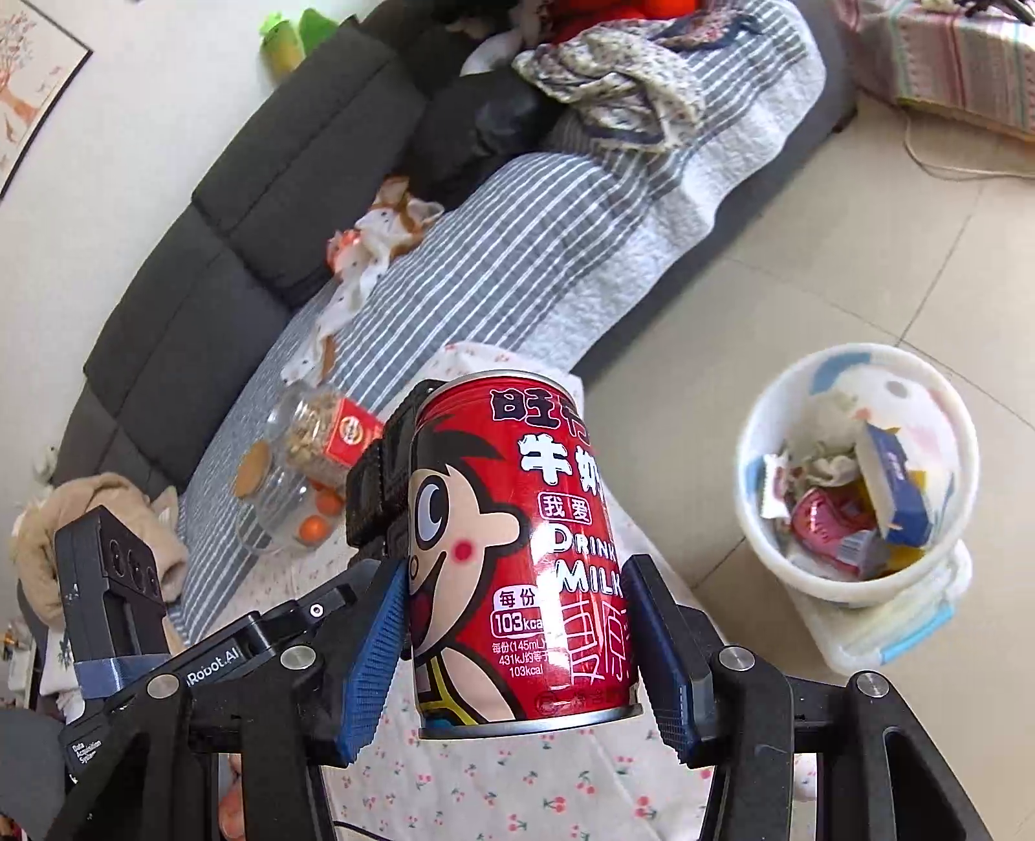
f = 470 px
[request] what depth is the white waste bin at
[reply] The white waste bin sits about 29cm away.
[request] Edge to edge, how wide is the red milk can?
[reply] It's about 5cm across.
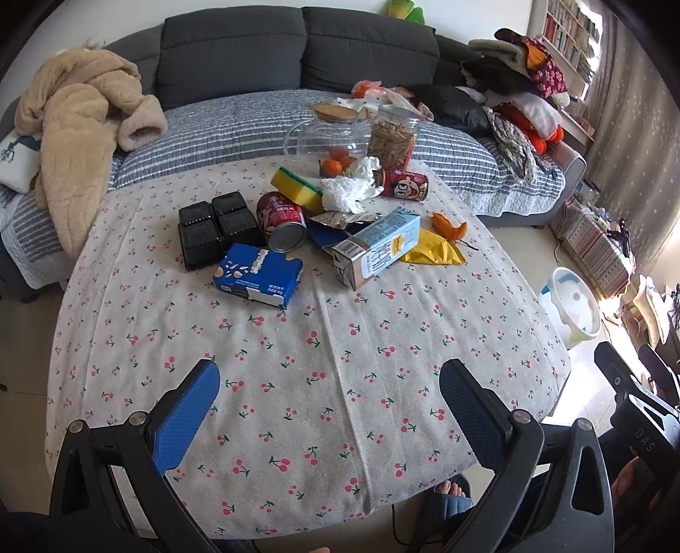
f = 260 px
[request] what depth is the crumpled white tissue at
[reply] The crumpled white tissue sits about 33cm away.
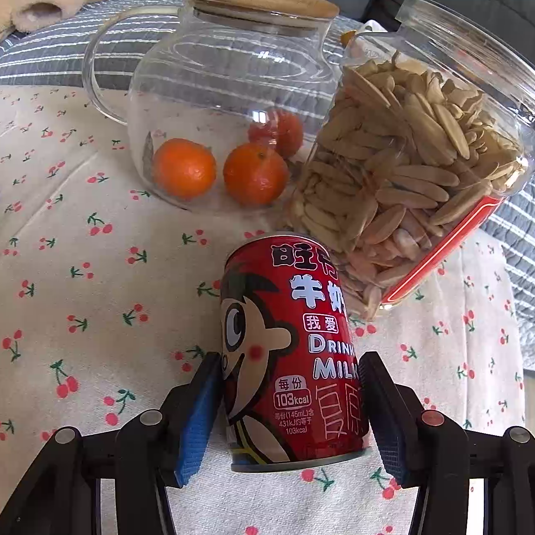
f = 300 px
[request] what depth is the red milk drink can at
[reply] The red milk drink can sits about 9cm away.
